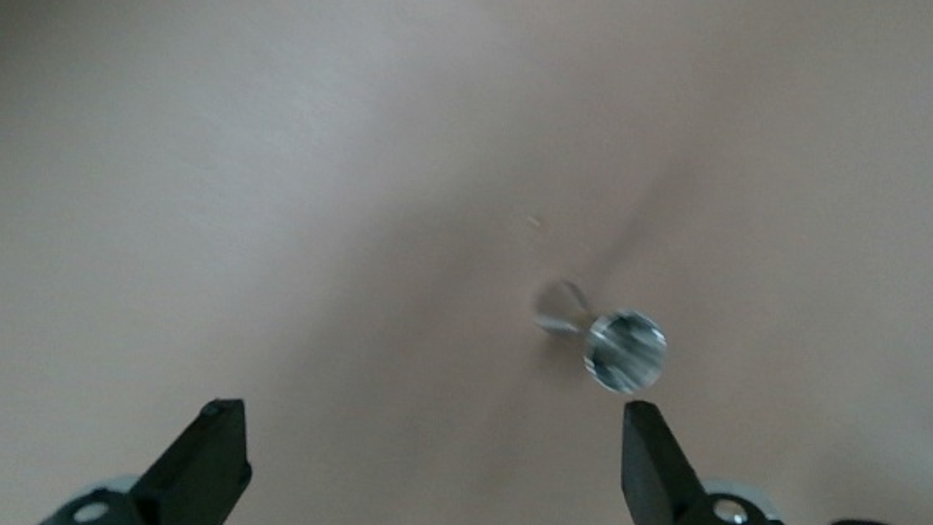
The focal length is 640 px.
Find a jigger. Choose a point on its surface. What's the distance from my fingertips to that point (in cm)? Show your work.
Where the fingertips would meet: at (437, 412), depth ≈ 16.4 cm
Jigger: at (634, 337), depth ≈ 42.2 cm
Forward = object depth - fingertip depth = 42.2 - 16.4 = 25.8 cm
Right of the fingertips ≈ 11.4 cm
Down from the fingertips ≈ 4.8 cm
Distance = √(forward² + right² + down²) = √(25.8² + 11.4² + 4.8²) = 28.6 cm
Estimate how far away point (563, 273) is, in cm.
48.1
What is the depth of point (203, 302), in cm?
42.4
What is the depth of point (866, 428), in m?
0.543
